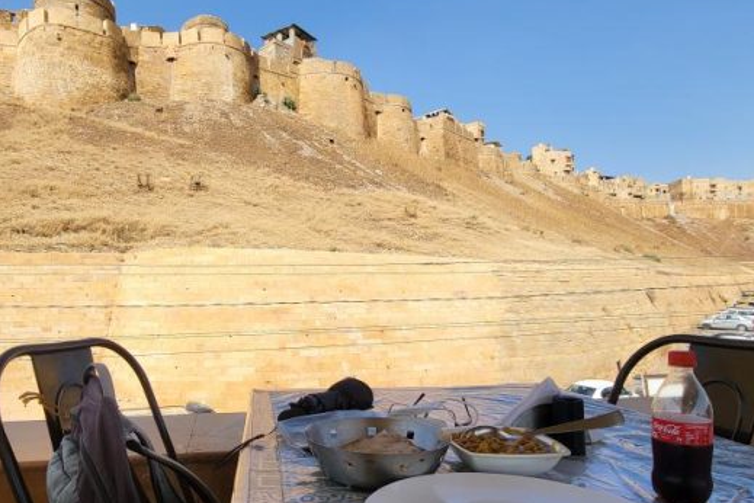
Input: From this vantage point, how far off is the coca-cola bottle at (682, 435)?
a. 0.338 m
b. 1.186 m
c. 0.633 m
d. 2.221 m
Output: c.
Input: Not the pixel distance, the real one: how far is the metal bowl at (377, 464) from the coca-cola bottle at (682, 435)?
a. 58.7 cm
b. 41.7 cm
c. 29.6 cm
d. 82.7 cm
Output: c.
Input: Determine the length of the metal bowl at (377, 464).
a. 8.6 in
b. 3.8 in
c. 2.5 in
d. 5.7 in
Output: d.
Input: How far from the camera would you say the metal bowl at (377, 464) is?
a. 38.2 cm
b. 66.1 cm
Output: b.
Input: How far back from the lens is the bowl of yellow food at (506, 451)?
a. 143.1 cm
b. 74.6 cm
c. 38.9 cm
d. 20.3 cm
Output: b.
